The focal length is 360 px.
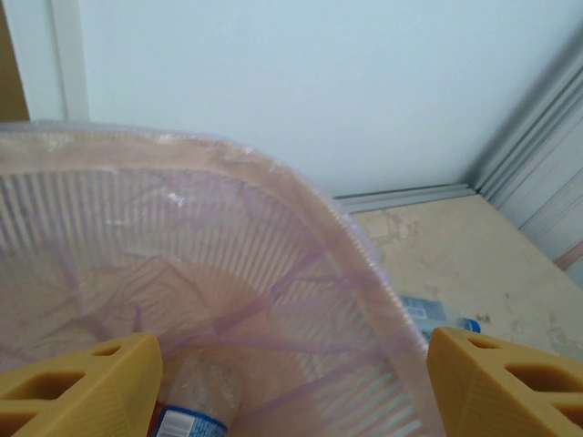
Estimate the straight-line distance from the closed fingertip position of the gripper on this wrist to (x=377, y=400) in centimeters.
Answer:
9.3

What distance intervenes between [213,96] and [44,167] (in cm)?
35.9

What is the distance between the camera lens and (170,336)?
0.308 m

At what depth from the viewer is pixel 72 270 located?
0.740ft

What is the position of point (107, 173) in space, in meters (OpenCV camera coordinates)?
(-0.097, -0.023, 0.189)

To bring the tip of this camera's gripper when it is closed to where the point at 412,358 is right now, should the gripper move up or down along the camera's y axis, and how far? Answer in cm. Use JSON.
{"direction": "down", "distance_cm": 2.4}

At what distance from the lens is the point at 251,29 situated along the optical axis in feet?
1.498

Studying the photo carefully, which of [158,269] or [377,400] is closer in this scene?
[377,400]

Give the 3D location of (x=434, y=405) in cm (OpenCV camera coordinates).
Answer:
(5.6, 7.2, 13.4)

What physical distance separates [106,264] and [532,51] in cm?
88.2

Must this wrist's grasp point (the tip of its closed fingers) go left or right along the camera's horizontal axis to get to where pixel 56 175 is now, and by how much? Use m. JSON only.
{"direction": "left", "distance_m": 0.119}

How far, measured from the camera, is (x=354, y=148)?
0.708 metres

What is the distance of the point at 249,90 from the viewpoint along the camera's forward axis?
0.518 m

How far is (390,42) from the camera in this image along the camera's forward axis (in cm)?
56.1

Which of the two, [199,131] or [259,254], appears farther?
[199,131]

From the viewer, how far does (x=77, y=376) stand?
7.1 cm

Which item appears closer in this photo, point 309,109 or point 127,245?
point 127,245

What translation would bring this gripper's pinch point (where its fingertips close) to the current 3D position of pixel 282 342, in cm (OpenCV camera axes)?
(-0.4, 5.1, 14.5)

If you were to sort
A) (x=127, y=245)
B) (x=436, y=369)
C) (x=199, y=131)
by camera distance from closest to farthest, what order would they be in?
(x=436, y=369), (x=127, y=245), (x=199, y=131)

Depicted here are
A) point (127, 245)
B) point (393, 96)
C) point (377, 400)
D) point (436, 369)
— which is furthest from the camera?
point (393, 96)

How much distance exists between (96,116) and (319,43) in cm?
32.2

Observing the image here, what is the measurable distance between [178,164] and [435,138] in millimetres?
738

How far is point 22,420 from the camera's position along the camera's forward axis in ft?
0.192

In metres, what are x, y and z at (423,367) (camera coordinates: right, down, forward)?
(0.054, 0.060, 0.140)

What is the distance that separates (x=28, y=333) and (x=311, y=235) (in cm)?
20.1

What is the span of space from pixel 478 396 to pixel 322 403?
15.0 cm

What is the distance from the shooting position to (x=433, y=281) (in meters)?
0.623
